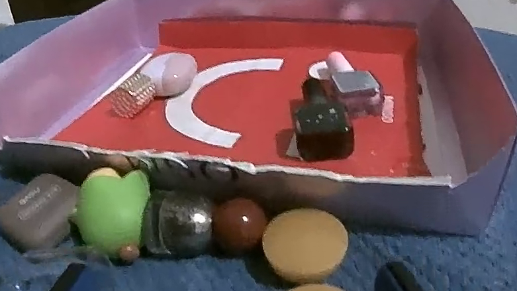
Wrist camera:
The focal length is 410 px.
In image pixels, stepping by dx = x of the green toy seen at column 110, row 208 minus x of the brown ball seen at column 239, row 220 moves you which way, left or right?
left
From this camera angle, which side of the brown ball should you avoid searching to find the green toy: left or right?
right
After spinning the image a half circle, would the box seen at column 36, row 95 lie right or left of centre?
right
